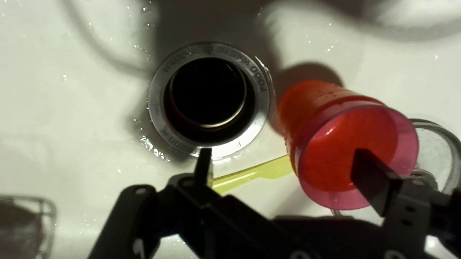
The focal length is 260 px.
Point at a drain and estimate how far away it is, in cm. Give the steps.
Location: (209, 94)
Edge pixels: (149, 96), (268, 103)
Size in pixels = √((268 - 149)² + (103 - 96)²) = 119 px
Real size ≈ 11.1 cm
Depth = focal length × real size / size in pixels = 260 × 11.1 / 119 = 24.3 cm
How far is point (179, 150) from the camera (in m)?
0.262
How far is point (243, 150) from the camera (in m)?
0.273
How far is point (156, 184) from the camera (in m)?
0.272
